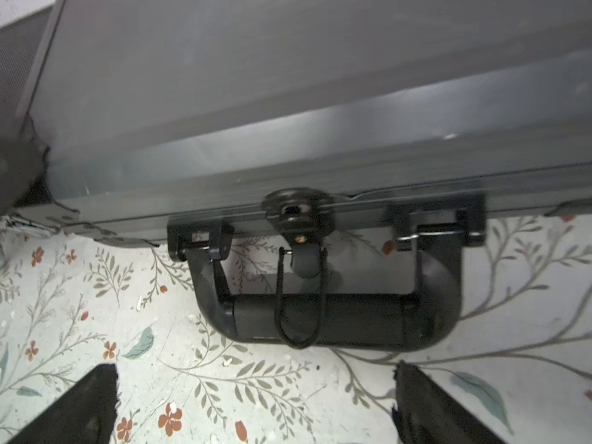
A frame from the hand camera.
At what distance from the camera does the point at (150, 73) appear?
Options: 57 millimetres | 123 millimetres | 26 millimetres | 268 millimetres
123 millimetres
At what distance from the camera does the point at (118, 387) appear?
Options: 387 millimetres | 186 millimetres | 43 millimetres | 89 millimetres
186 millimetres
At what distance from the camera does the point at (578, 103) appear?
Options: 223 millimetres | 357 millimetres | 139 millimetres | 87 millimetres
87 millimetres
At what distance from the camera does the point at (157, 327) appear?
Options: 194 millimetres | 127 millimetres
194 millimetres
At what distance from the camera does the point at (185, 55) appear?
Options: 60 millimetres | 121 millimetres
121 millimetres
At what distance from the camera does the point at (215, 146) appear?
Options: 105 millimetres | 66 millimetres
105 millimetres
